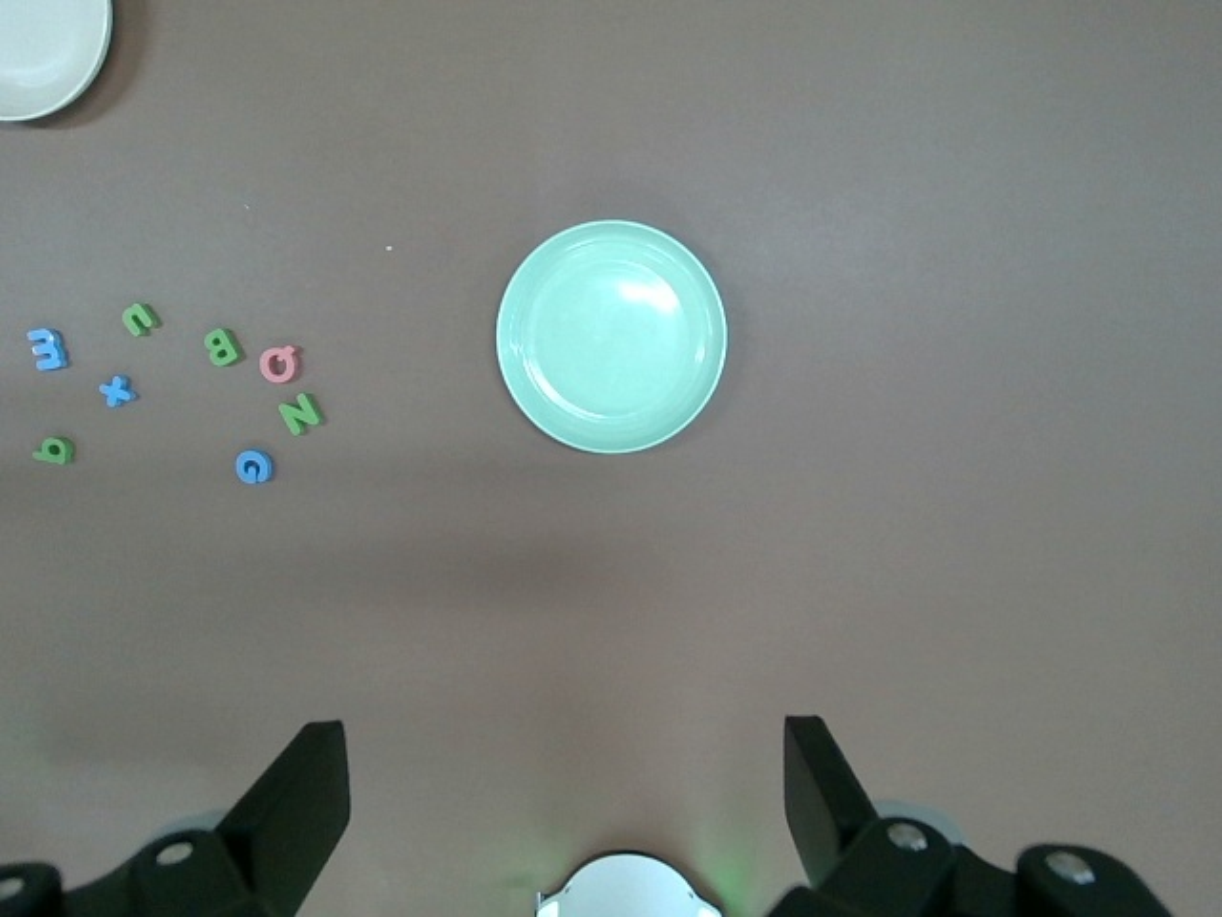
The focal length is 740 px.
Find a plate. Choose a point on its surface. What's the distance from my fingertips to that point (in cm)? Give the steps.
Where the fingertips would meet: at (566, 730), depth ≈ 16.4 cm
Plate: at (613, 316), depth ≈ 65.0 cm
Ahead = object depth − fingertip depth = 65.0 − 16.4 = 48.6 cm
Right of the fingertips ≈ 0.9 cm
Down from the fingertips ≈ -18.7 cm
Distance = √(ahead² + right² + down²) = √(48.6² + 0.9² + (-18.7)²) = 52.1 cm
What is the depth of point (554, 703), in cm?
72.0
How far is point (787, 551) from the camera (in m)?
0.681
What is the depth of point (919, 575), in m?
0.677
